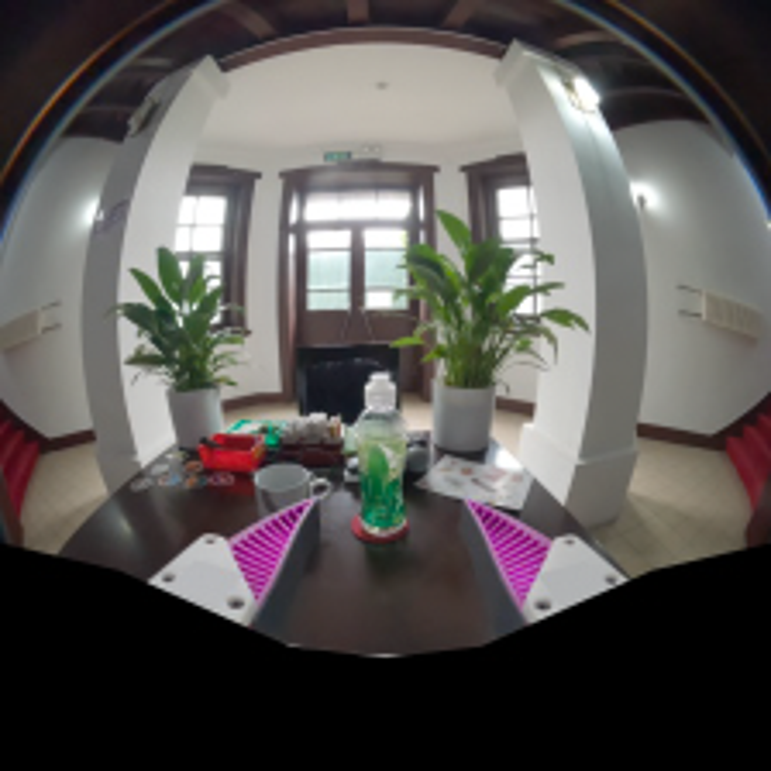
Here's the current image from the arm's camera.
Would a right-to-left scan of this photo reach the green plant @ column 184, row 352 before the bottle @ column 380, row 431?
no
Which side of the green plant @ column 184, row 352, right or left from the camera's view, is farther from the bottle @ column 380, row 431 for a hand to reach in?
left
